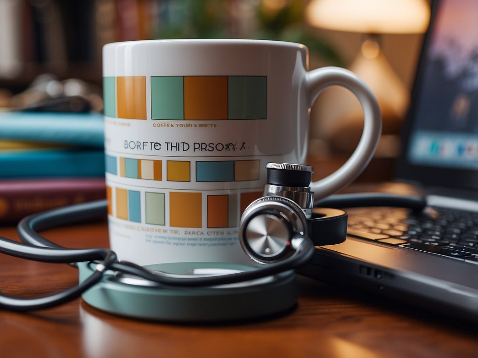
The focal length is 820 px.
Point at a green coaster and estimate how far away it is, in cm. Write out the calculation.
Position in the image: (191, 298)
Endpoints: (85, 293), (297, 295)
Apparent span = √((297 − 85)² + (295 − 293)²) = 212 px
Physical span ≈ 8.0 cm
Distance = focal length × physical span / apparent span = 820 × 8.0 / 212 = 30.9 cm
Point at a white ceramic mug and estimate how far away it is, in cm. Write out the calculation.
Position in the image: (208, 139)
Endpoints: (109, 199), (341, 68)
Apparent span = √((341 − 109)² + (199 − 68)²) = 266 px
Physical span ≈ 11.3 cm
Distance = focal length × physical span / apparent span = 820 × 11.3 / 266 = 34.8 cm
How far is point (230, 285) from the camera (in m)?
0.32
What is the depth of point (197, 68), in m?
0.34
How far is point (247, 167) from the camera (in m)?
0.35
